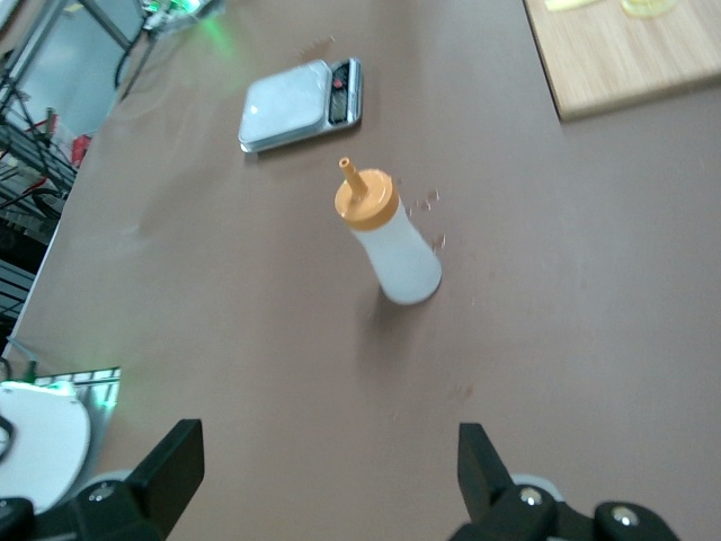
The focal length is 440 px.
For the point at (212, 357) and the sauce at (391, 241), how much farther from the camera is the first, in centimeters? Answer in JSON.
Answer: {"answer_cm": 16.2}
How far from the camera would you say the point at (446, 418) is, in centimeters? Answer in JSON.
Answer: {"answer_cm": 41.7}
What's the range from the camera to the point at (138, 396), in centimeters? Answer in JSON.
Answer: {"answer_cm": 56.8}
Determine the distance from the point at (446, 418) to the sauce at (391, 241). (in centimeters) Answer in JSON.
Answer: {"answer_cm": 17.8}
